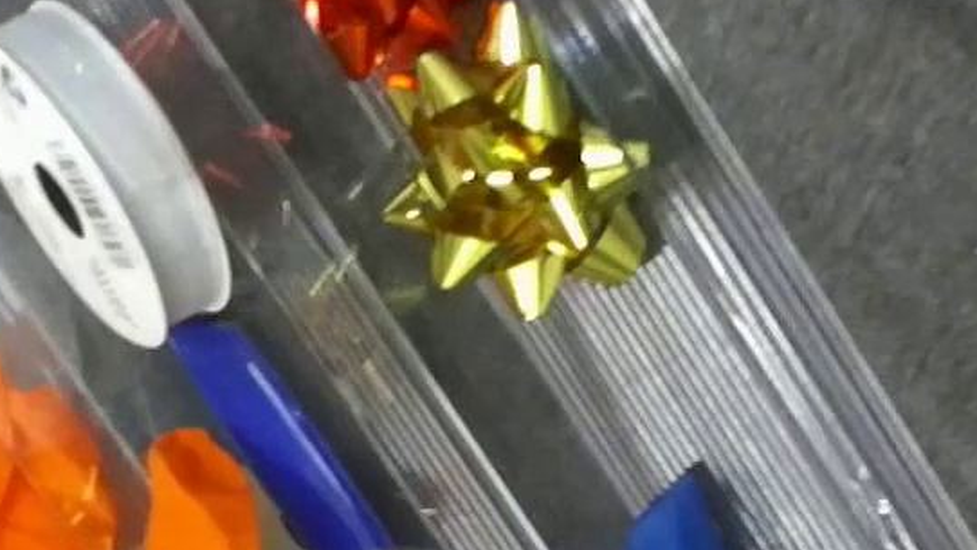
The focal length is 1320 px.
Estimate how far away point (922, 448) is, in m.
0.303
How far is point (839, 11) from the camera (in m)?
0.271
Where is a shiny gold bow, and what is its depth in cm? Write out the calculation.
Location: (514, 197)
Edges: (414, 78), (604, 283)
Size in the image = sqrt((604 - 414)^2 + (283 - 78)^2) = 280 px
True size ≈ 6.5 cm
Depth = focal length * true size / size in the image = 1320 * 6.5 / 280 = 30.6 cm
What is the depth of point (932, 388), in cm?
29.5
